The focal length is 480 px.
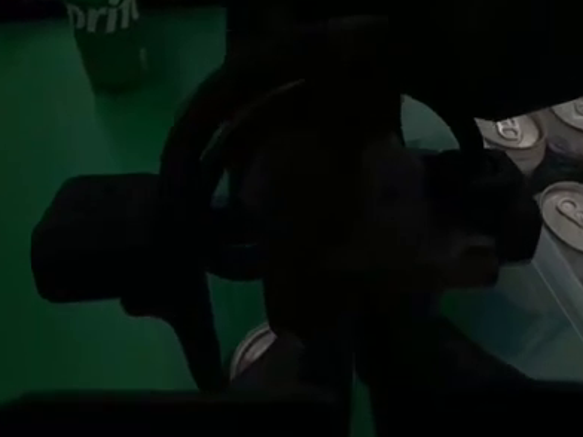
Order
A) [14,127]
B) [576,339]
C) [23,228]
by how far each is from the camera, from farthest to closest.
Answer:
[14,127]
[23,228]
[576,339]

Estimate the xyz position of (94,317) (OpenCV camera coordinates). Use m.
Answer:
(-0.144, 0.072, 0.357)

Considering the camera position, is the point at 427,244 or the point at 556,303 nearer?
the point at 427,244

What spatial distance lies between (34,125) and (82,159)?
2.85 inches

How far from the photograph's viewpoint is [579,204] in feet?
0.956

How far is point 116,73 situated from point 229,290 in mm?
267

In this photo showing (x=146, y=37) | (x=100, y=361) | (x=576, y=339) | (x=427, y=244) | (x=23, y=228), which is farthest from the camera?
(x=146, y=37)

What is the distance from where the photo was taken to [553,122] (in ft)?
1.104

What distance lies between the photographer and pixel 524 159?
311 millimetres

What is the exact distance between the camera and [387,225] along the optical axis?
116mm

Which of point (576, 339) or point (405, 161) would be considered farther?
point (576, 339)

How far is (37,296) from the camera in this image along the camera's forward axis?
365 millimetres

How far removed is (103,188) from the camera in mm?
177

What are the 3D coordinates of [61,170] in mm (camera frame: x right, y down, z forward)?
(-208, -44, 441)

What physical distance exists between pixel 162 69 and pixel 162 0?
0.130m

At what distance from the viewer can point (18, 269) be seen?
37.8 centimetres

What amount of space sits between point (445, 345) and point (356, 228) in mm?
48

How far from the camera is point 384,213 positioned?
4.59 inches

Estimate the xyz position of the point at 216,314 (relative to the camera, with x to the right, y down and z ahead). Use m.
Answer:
(-0.055, 0.070, 0.360)

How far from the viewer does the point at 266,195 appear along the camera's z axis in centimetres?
12.1

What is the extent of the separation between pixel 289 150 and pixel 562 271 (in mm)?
175

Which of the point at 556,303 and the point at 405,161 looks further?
the point at 556,303
